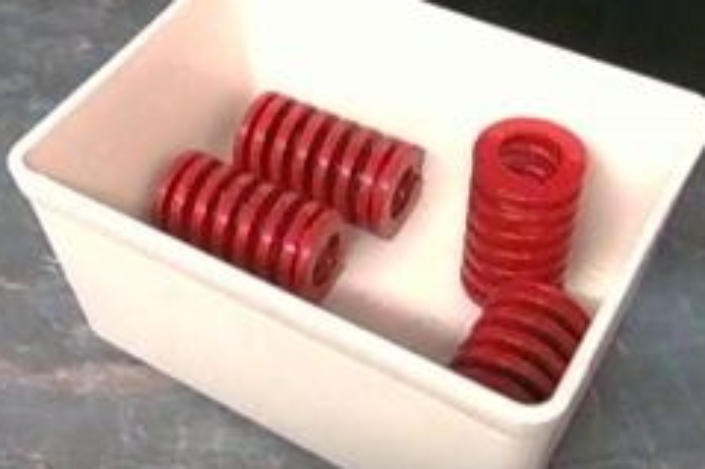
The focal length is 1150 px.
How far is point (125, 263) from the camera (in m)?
0.277
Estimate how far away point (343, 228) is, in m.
0.323
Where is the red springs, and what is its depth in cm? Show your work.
Pixel: (296, 202)
Edge pixels: (163, 180), (341, 265)
Span in pixels = √((341 − 163)² + (265 − 180)²) = 197 px
Real span ≈ 5.6 cm
Depth = focal length × real span ÷ span in pixels = 1150 × 5.6 ÷ 197 = 32.7 cm
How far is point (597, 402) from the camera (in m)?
0.306
